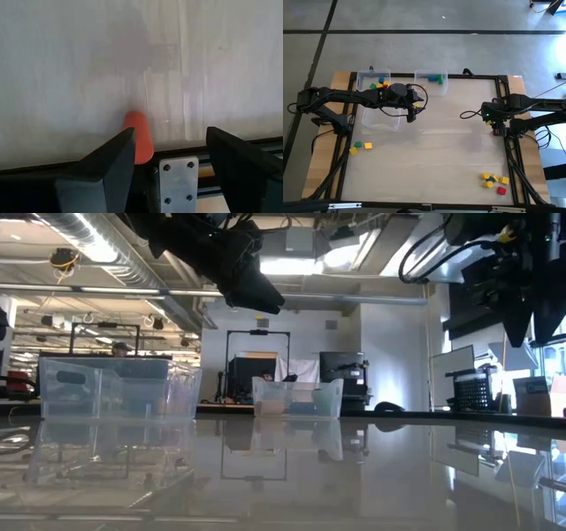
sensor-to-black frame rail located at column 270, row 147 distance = 24.2 cm
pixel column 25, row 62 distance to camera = 20.5 cm
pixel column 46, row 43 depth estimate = 20.0 cm
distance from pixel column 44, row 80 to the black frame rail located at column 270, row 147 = 28.8 cm
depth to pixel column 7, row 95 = 21.5 cm
